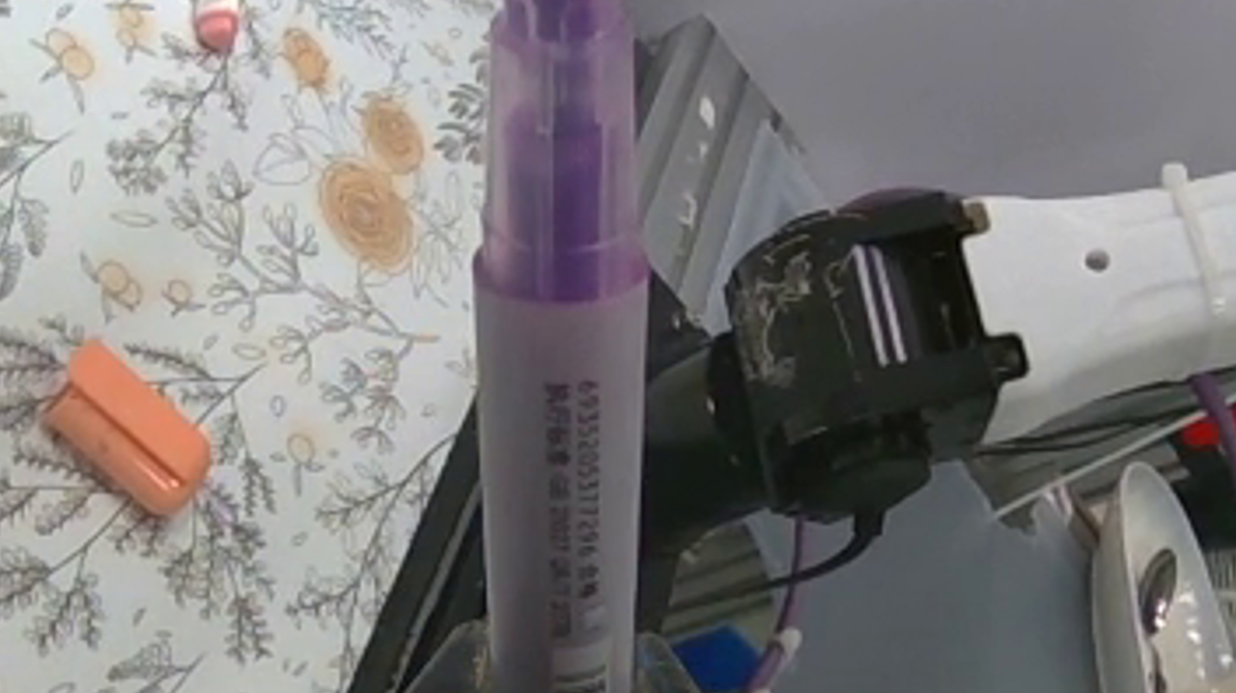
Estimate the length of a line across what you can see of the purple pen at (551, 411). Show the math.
Physical size ≈ 1.1 cm
Opposite edges: (477, 411), (639, 411)
Apparent size = 639 − 477 = 162 px
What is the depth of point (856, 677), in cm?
59.1
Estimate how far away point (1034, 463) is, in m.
0.772
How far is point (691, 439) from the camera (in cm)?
45.5
